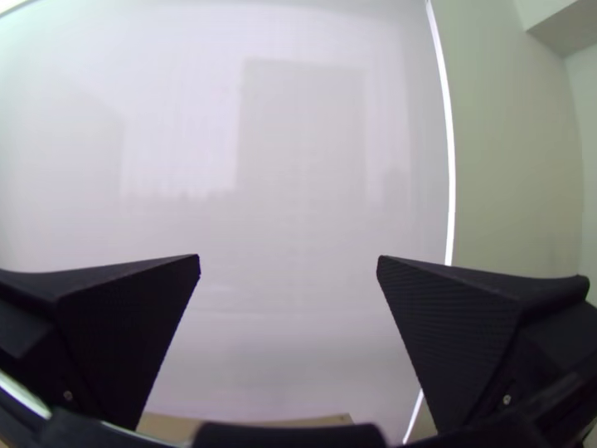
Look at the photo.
Of the spot at 461,234 and the spot at 269,425, the one farther from the camera is the spot at 461,234.
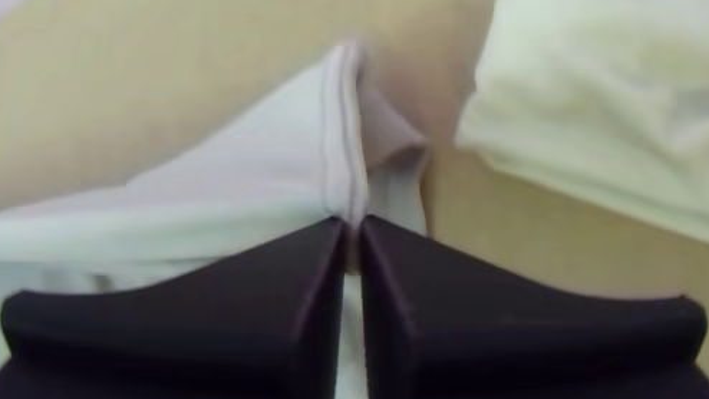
Of the spot at 58,102 and the cream garment at 701,58, the one farther from the camera is the spot at 58,102.
